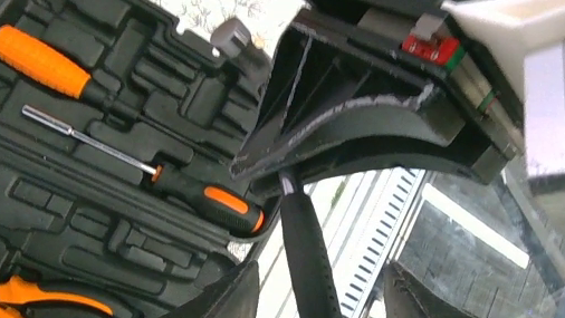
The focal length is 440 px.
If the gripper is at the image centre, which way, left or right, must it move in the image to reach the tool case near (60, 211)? Left
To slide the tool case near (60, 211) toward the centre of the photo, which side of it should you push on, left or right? Left
